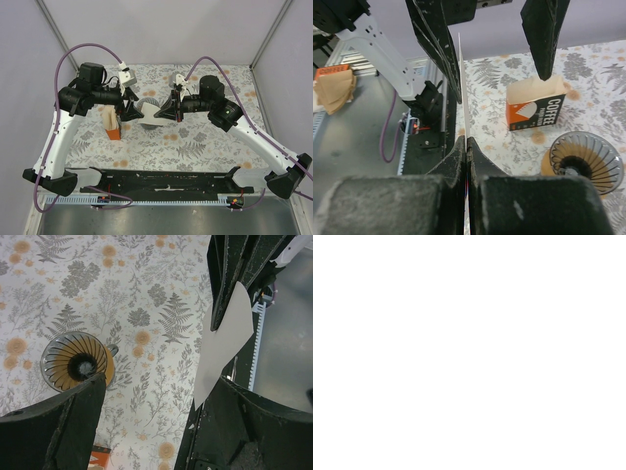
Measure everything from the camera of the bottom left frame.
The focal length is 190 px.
(1) Quick one: depth of the coffee filter seen at (222, 342)? No need to be exact. Say it as you would aloud.
Solution: Fourteen centimetres
(2) Where does the dripper seen at (73, 361) sit, left or right, with respect to the gripper?
Solution: Left
(3) If we only count the gripper's forward direction, how far is the dripper seen at (73, 361) from the fingertips? No need to be exact. Say it as you would aloud.
Solution: Fifteen centimetres
